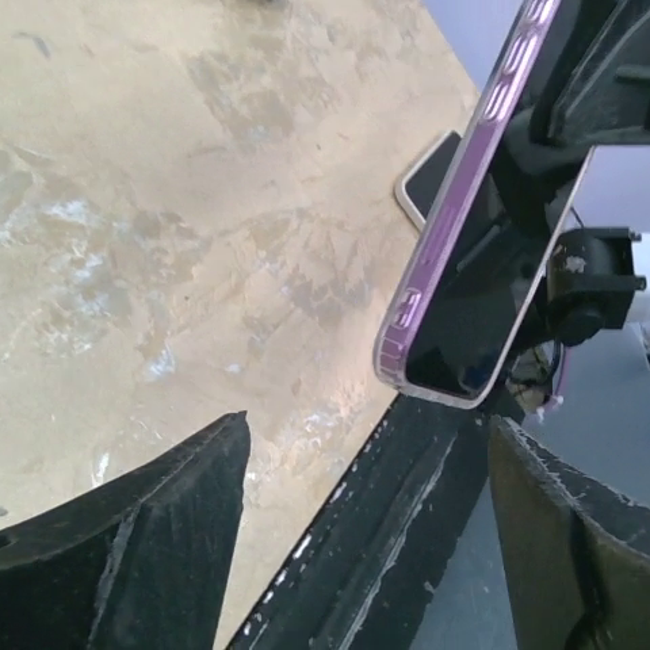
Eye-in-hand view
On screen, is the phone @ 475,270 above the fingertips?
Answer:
Yes.
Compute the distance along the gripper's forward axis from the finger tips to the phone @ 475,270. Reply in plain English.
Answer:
The phone @ 475,270 lies ahead of the gripper tips, along the gripper axis, by 2.0 in.
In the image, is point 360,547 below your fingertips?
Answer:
Yes.
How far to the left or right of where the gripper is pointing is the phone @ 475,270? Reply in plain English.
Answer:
The lateral offset of the phone @ 475,270 from the gripper fingertips is 1.2 in to the right.
